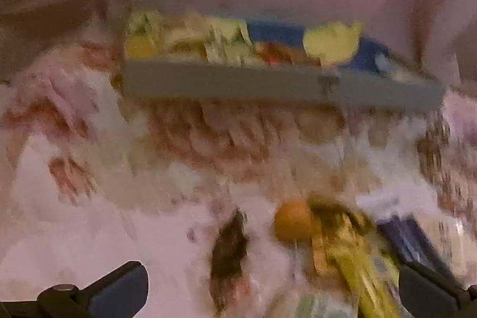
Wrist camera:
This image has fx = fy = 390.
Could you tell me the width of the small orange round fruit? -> 3.0 centimeters
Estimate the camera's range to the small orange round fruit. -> 30.0 centimeters
